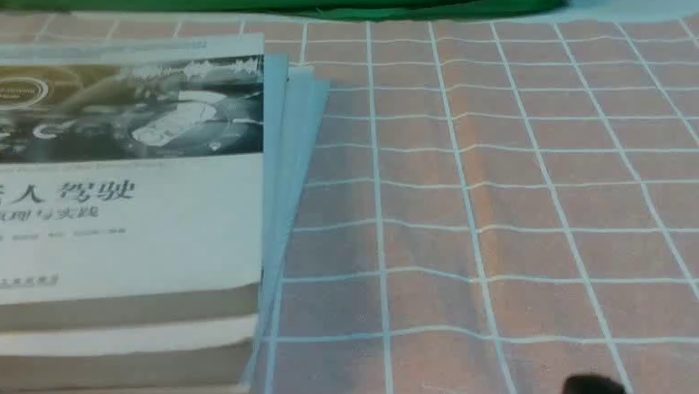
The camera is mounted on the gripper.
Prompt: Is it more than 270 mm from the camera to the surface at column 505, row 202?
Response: Yes.

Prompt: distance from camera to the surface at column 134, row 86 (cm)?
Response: The surface at column 134, row 86 sits about 43.3 cm away.

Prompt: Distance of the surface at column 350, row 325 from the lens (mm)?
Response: Depth: 328 mm.

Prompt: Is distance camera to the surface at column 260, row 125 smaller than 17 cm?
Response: No.

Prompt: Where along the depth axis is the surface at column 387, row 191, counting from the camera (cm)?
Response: About 41.0 cm from the camera.

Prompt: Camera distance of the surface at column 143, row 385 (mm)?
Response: Its depth is about 289 mm.

